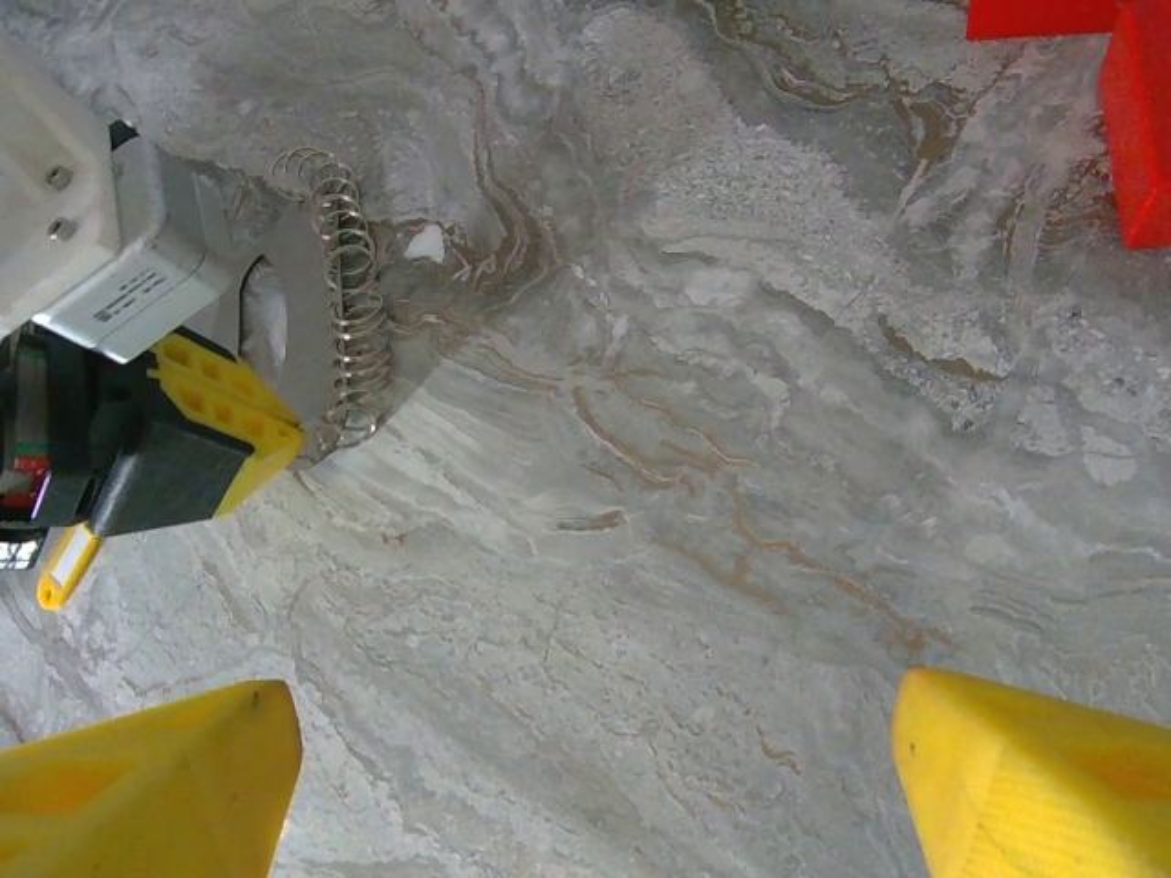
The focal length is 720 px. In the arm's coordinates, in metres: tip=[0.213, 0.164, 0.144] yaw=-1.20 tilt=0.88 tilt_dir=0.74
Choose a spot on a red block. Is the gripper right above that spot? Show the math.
Red block: at (1137, 72)
Spot straight below the gripper: (772, 708)
Error right in the picture: about 0.116 m
Error up in the picture: about 0.155 m
Picture right, in the arm's axes = (cos(yaw), sin(yaw)) = (cos(-1.20), sin(-1.20)) = (0.362, -0.932)
Picture up, in the arm's axes = (-sin(yaw), cos(yaw)) = (0.932, 0.362)
Move = error right * picture right + error up * picture up = 0.116 * (0.362, -0.932) + 0.155 * (0.932, 0.362) = (0.186, -0.052) m
New position = tip + move = (0.213, 0.164) + (0.186, -0.052) = (0.399, 0.112) m
Length of the move = sqrt(0.186^2 + (-0.052)^2) = 0.193 m
Lined up (within 0.02 m)? 0.193 >= 0.02, so no
